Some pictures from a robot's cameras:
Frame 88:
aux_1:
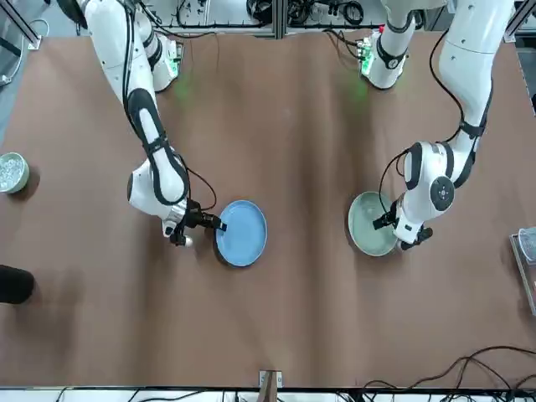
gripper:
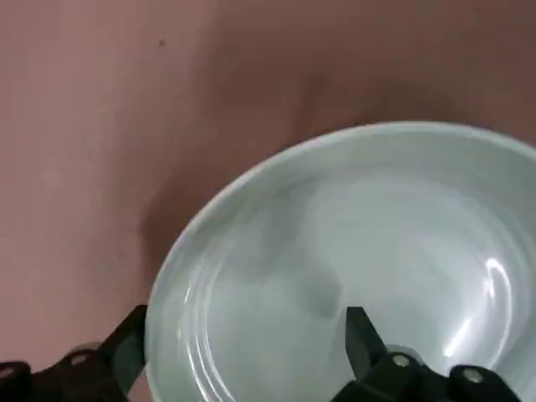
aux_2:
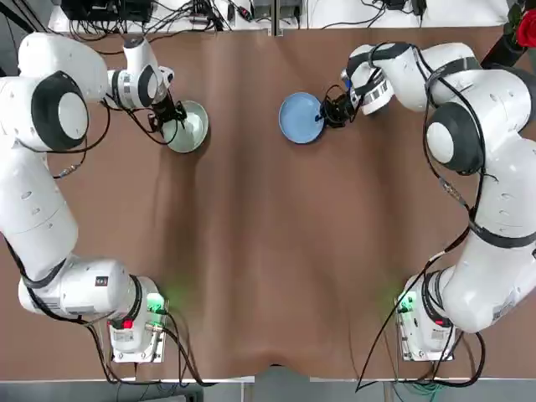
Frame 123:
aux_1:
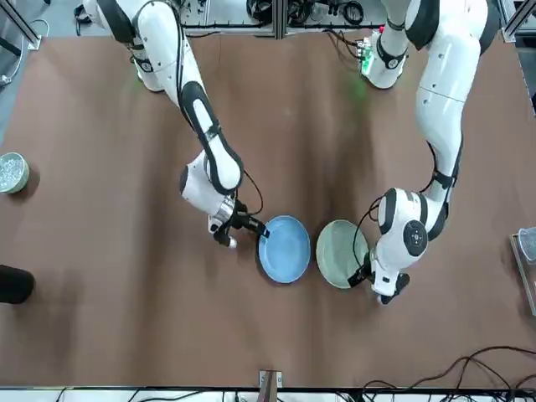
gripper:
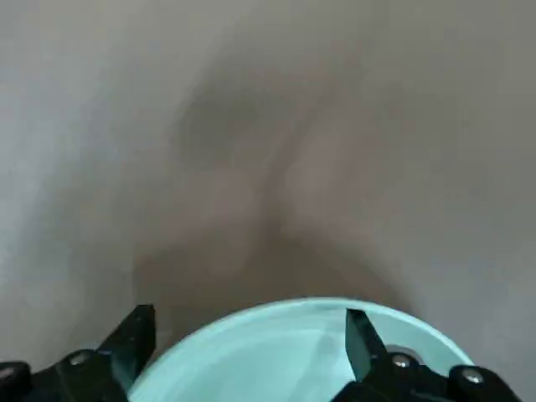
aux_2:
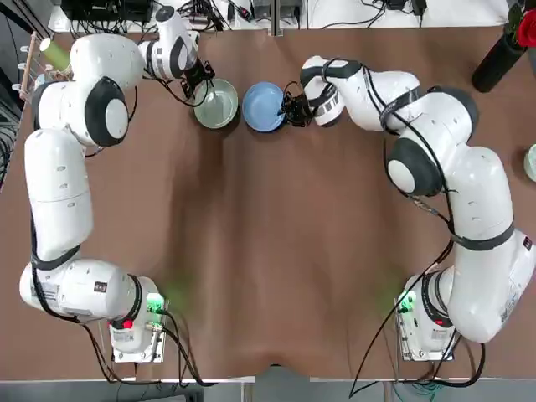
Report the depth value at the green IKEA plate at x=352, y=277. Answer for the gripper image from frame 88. 14.7 cm.
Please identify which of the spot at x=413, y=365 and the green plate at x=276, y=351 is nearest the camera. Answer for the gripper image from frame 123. The spot at x=413, y=365.
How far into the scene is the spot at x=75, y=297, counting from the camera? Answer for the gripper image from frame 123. 14.8 cm.
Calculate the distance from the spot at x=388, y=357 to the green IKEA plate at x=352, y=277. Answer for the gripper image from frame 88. 5.1 cm.
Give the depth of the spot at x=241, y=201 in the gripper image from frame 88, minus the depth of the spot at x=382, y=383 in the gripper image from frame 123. 5.3 cm.
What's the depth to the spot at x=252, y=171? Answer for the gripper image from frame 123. 15.0 cm.
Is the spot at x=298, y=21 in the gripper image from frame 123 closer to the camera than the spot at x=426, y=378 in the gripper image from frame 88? Nope.
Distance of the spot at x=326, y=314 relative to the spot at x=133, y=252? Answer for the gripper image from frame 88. 9.5 cm.
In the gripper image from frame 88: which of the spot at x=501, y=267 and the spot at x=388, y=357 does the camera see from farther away The spot at x=501, y=267.
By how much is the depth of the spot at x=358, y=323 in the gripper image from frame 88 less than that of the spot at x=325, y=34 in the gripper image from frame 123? 2.2 cm.
